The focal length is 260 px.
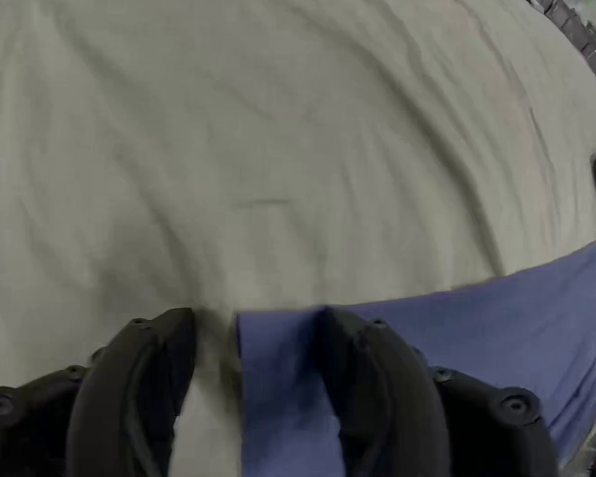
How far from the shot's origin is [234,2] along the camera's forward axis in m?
0.158

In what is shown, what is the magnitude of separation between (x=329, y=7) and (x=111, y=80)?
207 millimetres

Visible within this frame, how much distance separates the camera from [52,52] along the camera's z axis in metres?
0.113

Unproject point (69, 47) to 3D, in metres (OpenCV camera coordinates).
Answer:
(-0.196, -0.162, 0.118)

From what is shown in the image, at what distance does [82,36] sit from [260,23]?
0.164m

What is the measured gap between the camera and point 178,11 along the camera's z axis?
146 mm

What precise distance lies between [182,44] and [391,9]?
214 mm

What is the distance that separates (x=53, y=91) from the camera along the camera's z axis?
12.1 centimetres

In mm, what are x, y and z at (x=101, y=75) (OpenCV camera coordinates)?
(-151, -124, 133)

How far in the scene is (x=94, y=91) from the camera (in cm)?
13.3

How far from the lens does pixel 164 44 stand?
5.73 inches

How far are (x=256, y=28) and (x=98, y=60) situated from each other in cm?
13.8

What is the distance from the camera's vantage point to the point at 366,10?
0.185 meters

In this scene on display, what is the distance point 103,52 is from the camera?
12.8cm

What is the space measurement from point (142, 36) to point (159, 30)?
0.015 m

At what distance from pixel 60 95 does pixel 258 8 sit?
0.625ft

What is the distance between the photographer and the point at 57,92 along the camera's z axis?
122mm

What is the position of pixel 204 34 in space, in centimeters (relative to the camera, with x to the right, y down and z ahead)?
(-7.0, -16.4, 15.3)
